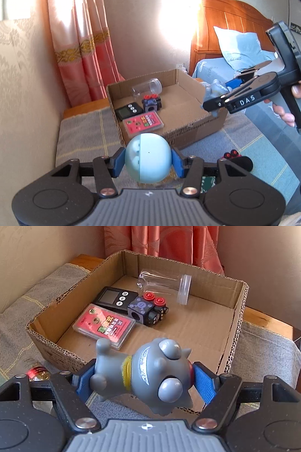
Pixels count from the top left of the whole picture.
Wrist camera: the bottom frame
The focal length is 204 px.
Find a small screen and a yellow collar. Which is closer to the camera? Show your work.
Small screen: at (113, 295), depth ≈ 36.8 cm
Yellow collar: at (127, 373), depth ≈ 12.0 cm
Depths: 12.0 < 36.8
Closer: yellow collar
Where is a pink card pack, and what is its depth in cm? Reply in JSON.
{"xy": [104, 325], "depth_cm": 30.8}
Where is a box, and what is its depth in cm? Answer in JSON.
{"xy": [241, 303], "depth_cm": 28.0}
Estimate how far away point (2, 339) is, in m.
0.311
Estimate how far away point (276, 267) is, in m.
0.856
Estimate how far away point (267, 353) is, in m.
0.306
